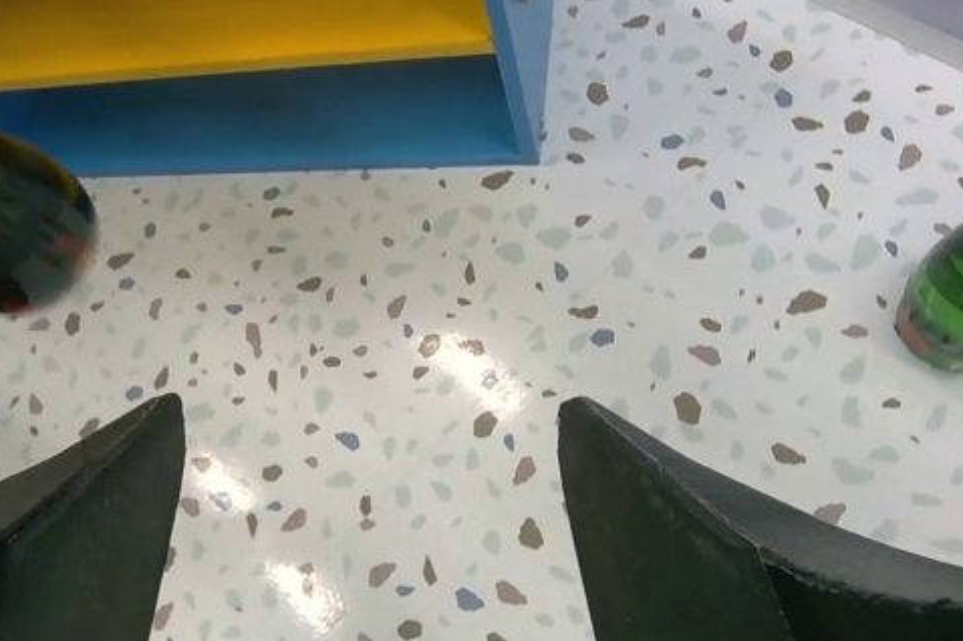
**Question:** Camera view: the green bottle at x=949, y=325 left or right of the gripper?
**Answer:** Right, that's it.

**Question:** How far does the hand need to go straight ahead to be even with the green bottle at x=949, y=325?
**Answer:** 183 mm in the pointing direction.

